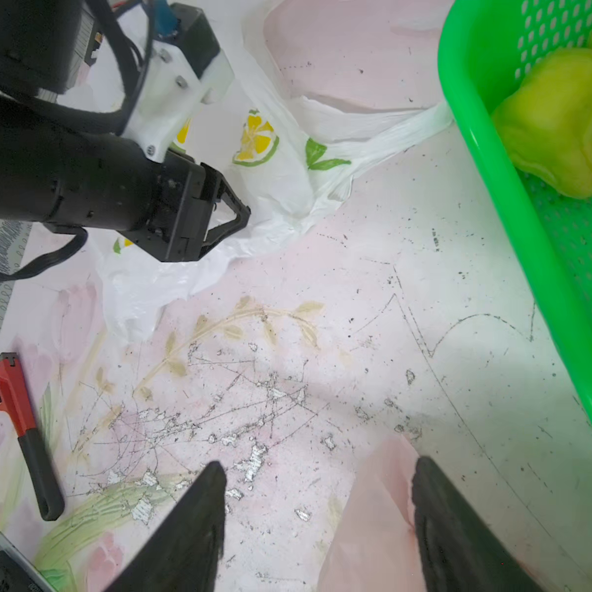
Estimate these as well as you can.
Q1. As viewed from the wrist camera, by how much is the pears at (557, 122) above or below the gripper's line, in m? Tell me briefly.
A1. 0.08 meters up relative to the gripper axis.

Q2. Which horizontal and vertical shift centers the end effector on the green basket at (564, 287), in m? Reply in plain English.
A2. 0.12 meters to the right and 0.02 meters up in the gripper's frame.

Q3. Which direction and how far sideways to align the fingertips with the pears at (557, 122), in m? Tell me briefly.
A3. Around 0.15 meters to the right.

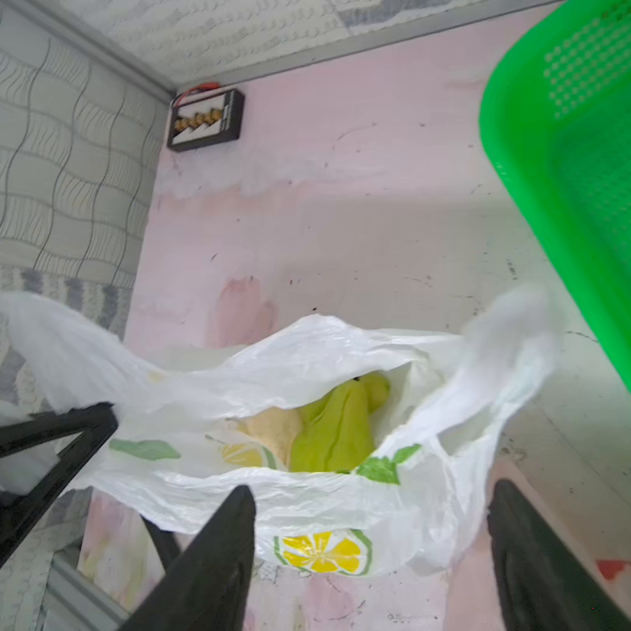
Q4. Which direction and how far sideways to align the fingertips with the green pear at (335, 429), in m? Tell me briefly.
A4. Around 0.03 meters to the left.

